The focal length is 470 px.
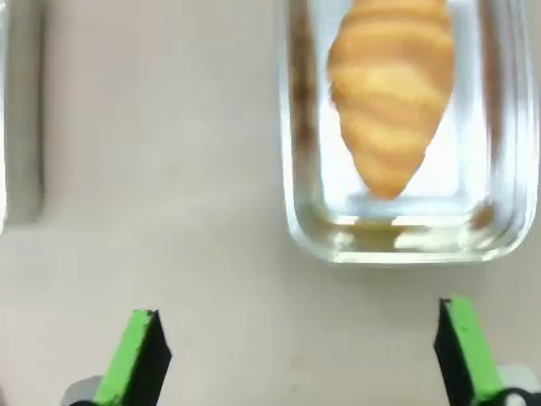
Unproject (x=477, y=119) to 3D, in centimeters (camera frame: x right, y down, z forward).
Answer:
(12.6, -5.2, 26.4)

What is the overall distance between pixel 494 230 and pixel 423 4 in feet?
0.41

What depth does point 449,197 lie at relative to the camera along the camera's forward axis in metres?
0.27

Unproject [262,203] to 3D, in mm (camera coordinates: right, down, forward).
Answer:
(-5, 0, 289)

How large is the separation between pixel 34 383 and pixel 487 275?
1.169ft

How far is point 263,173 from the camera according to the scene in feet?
0.94

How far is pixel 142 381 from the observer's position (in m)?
0.12

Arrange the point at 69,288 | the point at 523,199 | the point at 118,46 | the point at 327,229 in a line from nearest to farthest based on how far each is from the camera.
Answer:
1. the point at 523,199
2. the point at 327,229
3. the point at 118,46
4. the point at 69,288

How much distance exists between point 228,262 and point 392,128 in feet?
0.44

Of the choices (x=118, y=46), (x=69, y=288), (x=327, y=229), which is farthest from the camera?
(x=69, y=288)

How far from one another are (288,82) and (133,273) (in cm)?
17.1

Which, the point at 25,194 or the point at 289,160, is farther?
the point at 25,194

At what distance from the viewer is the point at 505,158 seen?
243 millimetres

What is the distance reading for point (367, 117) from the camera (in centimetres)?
23.0

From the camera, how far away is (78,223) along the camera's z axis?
0.31 metres

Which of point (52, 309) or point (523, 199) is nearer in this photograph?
point (523, 199)

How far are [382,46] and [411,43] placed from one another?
1.4cm

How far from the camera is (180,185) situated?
0.29m

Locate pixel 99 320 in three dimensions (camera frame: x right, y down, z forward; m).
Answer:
(-0.124, 0.084, 0.318)

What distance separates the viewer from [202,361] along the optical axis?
0.31 m

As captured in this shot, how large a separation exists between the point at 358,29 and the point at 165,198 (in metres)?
0.16

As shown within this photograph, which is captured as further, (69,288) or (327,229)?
(69,288)

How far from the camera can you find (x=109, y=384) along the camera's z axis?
11.0 cm
